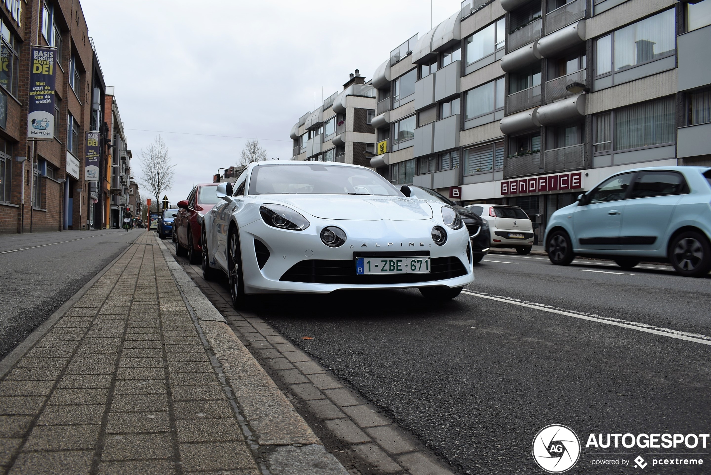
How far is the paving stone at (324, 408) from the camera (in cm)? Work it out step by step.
Edges: (307, 401), (345, 416)
True size: about 17.7 cm
Size in pixels = sqrt((345 - 307)^2 + (416 - 401)^2) = 41 px
Focal length: about 570 px
Distance from the camera = focal length * true size / size in pixels = 570 * 17.7 / 41 = 246.1 cm
